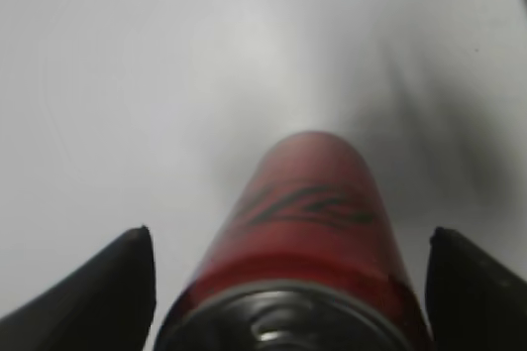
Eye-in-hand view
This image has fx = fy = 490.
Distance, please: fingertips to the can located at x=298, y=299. Distance is 3.6 cm.
